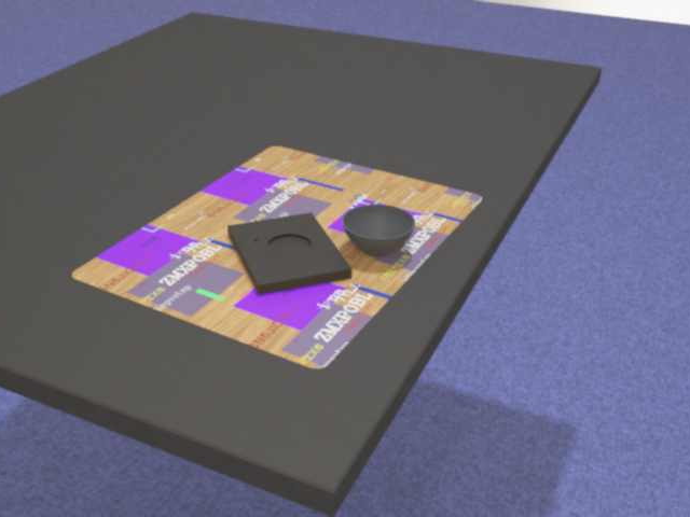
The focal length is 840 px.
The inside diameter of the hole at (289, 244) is 0.049 meters.
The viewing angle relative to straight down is 59 degrees.
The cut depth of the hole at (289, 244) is 0.004 meters.
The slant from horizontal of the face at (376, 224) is 54 degrees.
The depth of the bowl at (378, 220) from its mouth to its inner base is 0.032 meters.
